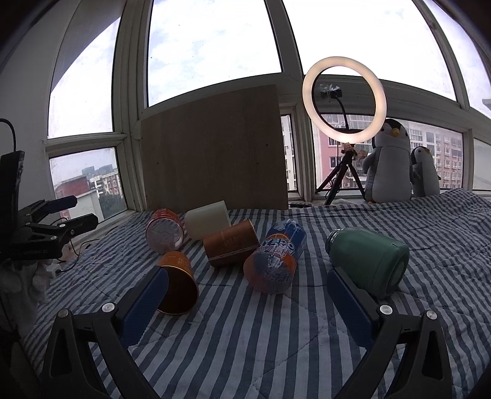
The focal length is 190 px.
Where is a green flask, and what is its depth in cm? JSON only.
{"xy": [370, 259], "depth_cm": 18.2}
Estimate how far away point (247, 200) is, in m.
0.591
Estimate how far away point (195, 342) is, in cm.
16.7
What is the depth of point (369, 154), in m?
0.508
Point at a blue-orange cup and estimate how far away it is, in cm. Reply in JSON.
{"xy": [276, 258], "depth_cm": 21.6}
